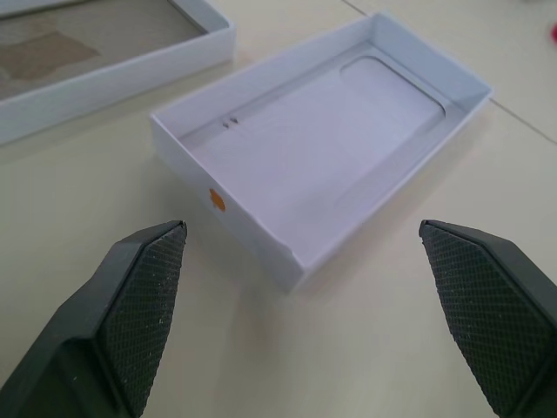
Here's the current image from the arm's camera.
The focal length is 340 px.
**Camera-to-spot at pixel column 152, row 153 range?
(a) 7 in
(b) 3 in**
a

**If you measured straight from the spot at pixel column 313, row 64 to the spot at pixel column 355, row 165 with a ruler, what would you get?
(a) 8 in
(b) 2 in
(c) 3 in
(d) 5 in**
c

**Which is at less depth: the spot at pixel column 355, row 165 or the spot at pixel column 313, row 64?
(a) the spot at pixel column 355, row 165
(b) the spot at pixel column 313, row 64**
a

